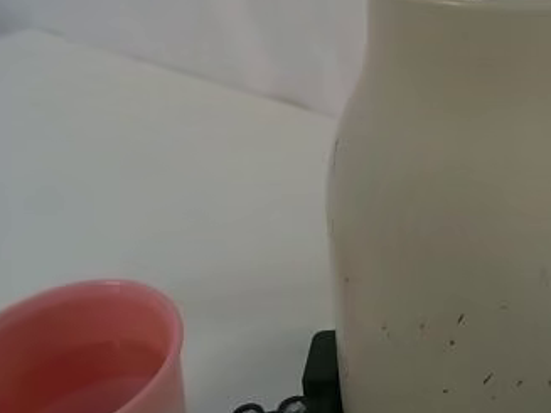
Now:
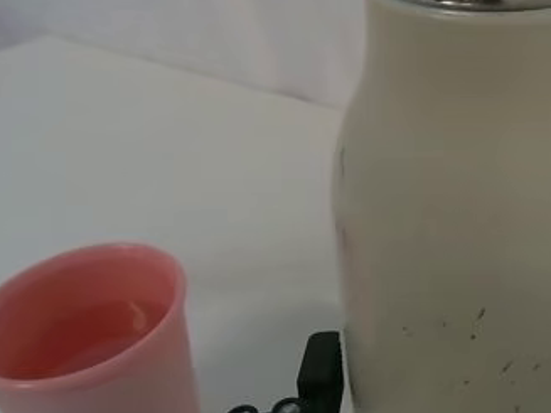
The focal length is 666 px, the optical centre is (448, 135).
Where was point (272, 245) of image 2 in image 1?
[267, 265]
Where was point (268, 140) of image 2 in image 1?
[263, 149]
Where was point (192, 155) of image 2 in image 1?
[183, 164]
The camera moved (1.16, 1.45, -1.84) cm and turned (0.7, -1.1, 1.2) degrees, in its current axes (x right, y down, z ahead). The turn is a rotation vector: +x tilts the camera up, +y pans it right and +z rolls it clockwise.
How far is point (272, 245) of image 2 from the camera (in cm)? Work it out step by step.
In image 1: (267, 265)
Lens distortion: small
With the camera's turn undone = (267, 265) rotated by (-0.7, 1.1, -1.2) degrees = (283, 276)
Shift in y = 276 − 245 = 31 px
Pixels from centre = 276 − 135 = 141 px
Depth = (focal length × move down − pixels from centre × move ahead) / shift = (666 × 1.45 − 141 × (-1.84)) / 31 = (965.7 − (-259.44)) / 31 = 1225.14 / 31 = 39.5 cm
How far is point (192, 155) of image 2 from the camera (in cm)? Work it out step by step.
In image 1: (183, 164)
Lens distortion: small
With the camera's turn undone = (183, 164) rotated by (-0.7, 1.1, -1.2) degrees = (198, 177)
Shift in y = 177 − 155 = 22 px
Pixels from centre = 177 − 135 = 42 px
Depth = (focal length × move down − pixels from centre × move ahead) / shift = (666 × 1.45 − 42 × (-1.84)) / 22 = (965.7 − (-77.28)) / 22 = 1042.98 / 22 = 47.4 cm
